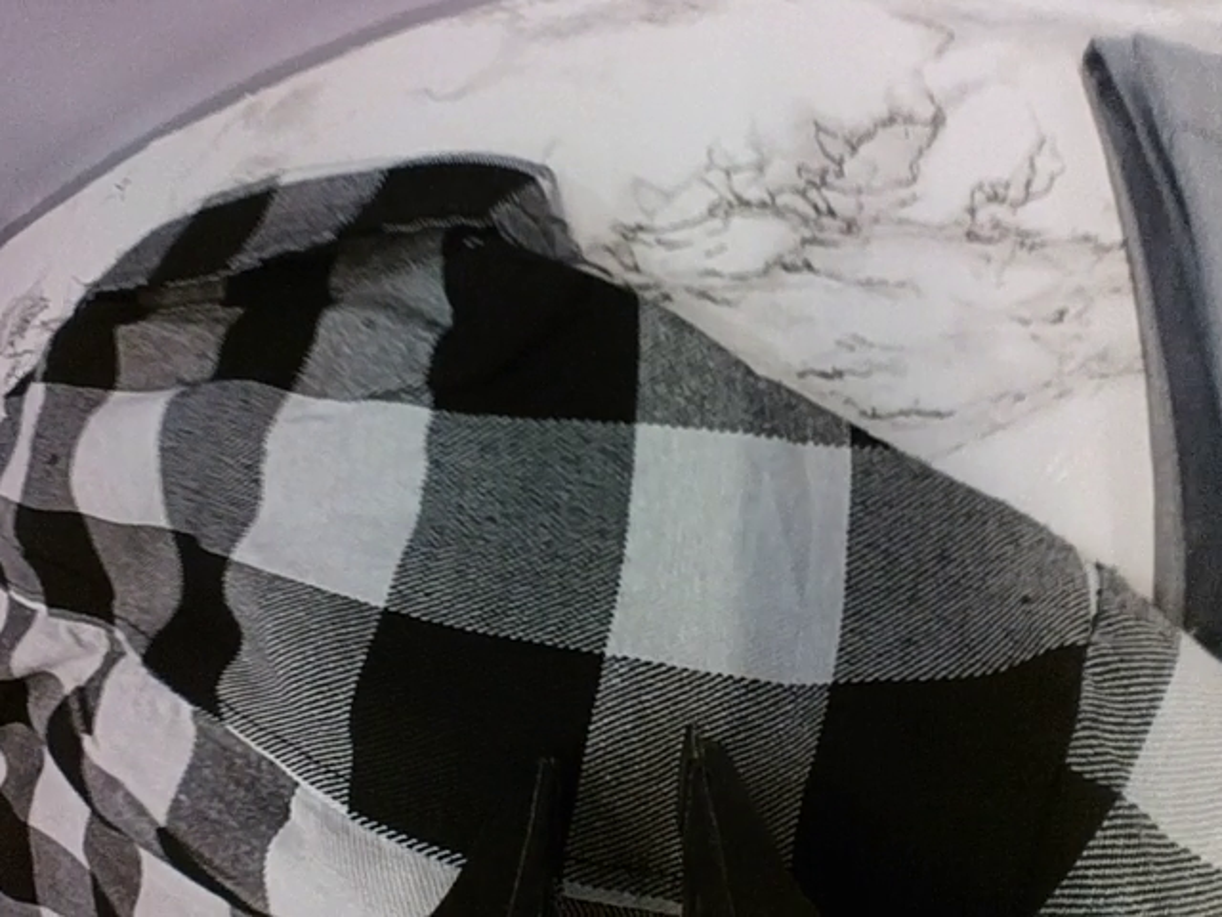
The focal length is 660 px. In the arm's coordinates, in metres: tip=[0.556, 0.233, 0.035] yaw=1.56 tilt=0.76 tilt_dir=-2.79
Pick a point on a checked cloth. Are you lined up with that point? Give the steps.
Checked cloth: pixel (388, 514)
Spot straight below the gripper: (602, 786)
Error right in the picture ≈ -0.039 m
Error up in the picture ≈ 0.045 m
Picture right, in the arm's axes = (cos(yaw), sin(yaw)) = (cos(1.56), sin(1.56)) = (0.011, 1.000)
Picture up, in the arm's axes = (-sin(yaw), cos(yaw)) = (-1.000, 0.011)
Move = error right · picture right + error up · picture up = -0.039 · (0.011, 1.000) + 0.045 · (-1.000, 0.011) = (-0.045, -0.039) m
Target = tip + move = (0.556, 0.233) + (-0.045, -0.039) = (0.511, 0.194) m
Distance to move = √((-0.045)² + (-0.039)²) = 0.060 m
Lined up (within 0.02 m)? 0.060 ≥ 0.02, so no
